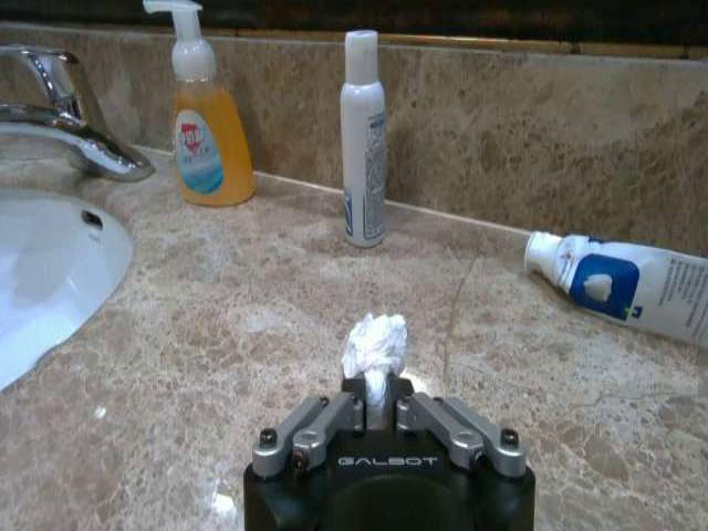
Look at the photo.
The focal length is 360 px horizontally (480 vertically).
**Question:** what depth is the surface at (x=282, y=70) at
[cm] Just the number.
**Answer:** 40.1

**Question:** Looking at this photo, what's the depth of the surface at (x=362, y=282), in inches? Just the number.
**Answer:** 12.2

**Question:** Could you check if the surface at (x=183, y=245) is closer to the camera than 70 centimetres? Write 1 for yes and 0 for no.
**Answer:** 1

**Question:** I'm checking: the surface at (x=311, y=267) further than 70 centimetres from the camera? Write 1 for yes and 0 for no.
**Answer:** 0

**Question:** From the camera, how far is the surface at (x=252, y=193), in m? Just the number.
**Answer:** 0.430

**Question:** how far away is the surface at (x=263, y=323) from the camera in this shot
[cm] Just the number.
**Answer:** 27.9

